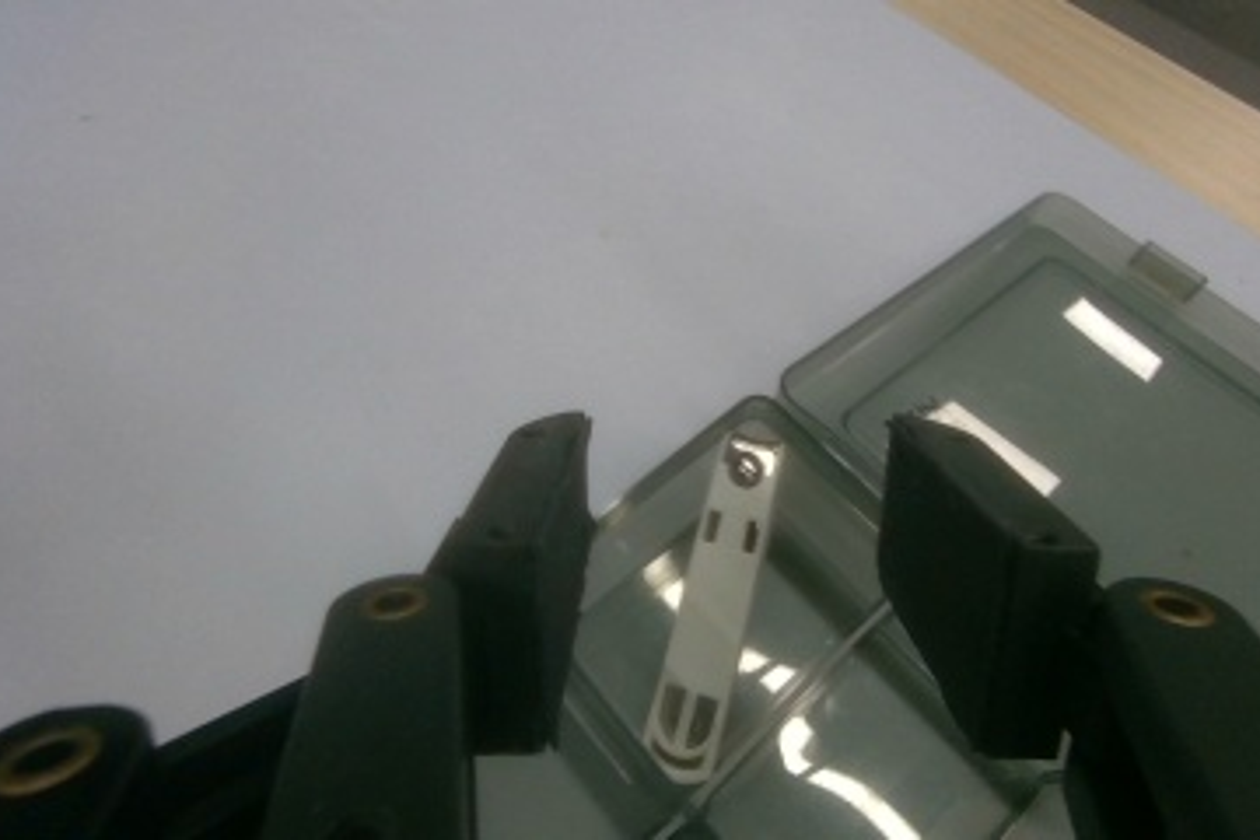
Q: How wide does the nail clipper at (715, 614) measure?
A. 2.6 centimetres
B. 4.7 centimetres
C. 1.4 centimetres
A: C
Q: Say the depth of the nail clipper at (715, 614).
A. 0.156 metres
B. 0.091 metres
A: A
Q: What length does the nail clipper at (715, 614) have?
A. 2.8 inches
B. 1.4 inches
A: A
